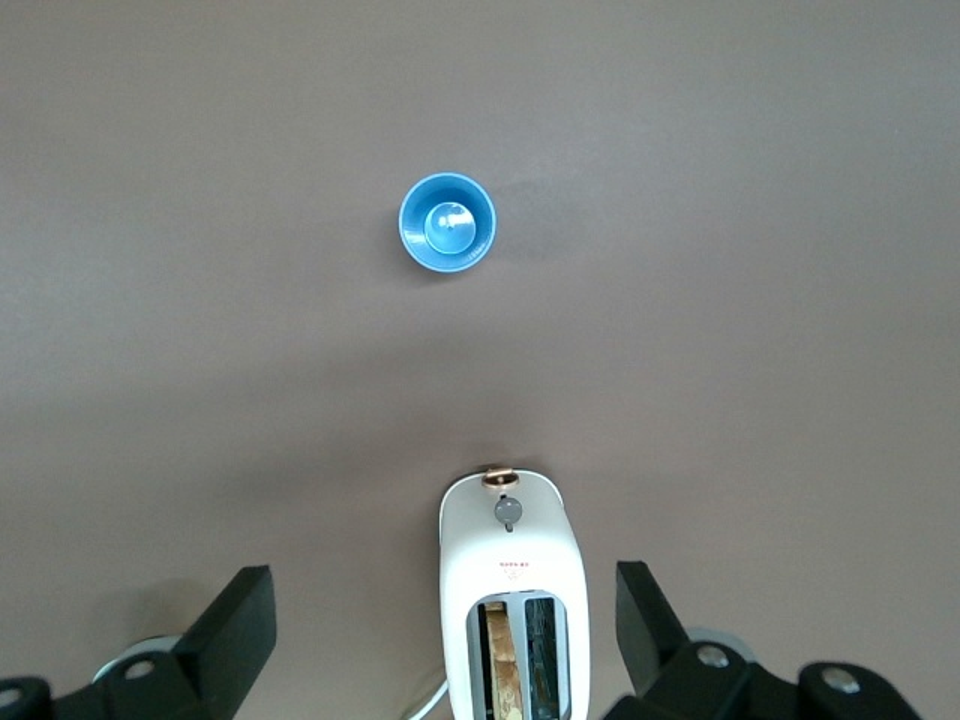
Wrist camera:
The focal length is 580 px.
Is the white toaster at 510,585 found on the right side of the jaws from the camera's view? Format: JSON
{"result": true}
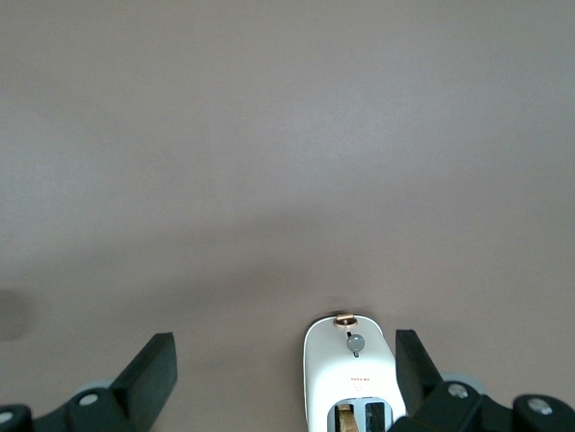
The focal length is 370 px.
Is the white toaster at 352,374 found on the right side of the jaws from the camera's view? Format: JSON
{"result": true}
